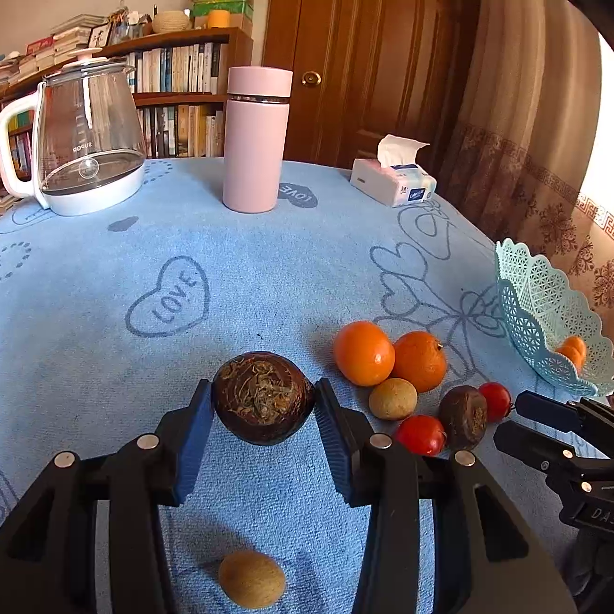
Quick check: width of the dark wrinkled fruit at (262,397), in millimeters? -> Maybe 38 millimeters.
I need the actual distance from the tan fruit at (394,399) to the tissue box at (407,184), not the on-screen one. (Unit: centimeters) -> ~34.9 centimeters
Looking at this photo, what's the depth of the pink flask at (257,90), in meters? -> Approximately 0.214 meters.
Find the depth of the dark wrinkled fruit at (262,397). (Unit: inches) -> Close to 4.2 inches.
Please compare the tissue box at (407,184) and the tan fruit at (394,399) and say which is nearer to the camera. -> The tan fruit is nearer.
